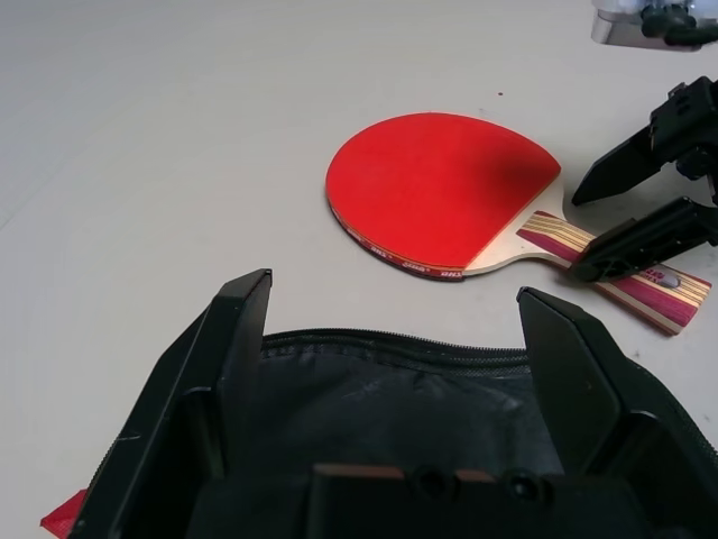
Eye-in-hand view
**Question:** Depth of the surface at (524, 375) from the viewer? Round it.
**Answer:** The estimated depth of the surface at (524, 375) from the camera is 0.23 m.

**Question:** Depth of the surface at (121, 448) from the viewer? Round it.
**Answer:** The estimated depth of the surface at (121, 448) from the camera is 0.07 m.

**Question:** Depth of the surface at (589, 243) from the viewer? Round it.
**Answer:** The estimated depth of the surface at (589, 243) from the camera is 0.26 m.

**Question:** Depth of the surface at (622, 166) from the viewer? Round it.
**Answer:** The estimated depth of the surface at (622, 166) from the camera is 0.29 m.

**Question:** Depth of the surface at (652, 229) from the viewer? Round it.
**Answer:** The estimated depth of the surface at (652, 229) from the camera is 0.23 m.

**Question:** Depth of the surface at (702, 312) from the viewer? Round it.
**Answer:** The estimated depth of the surface at (702, 312) from the camera is 0.26 m.

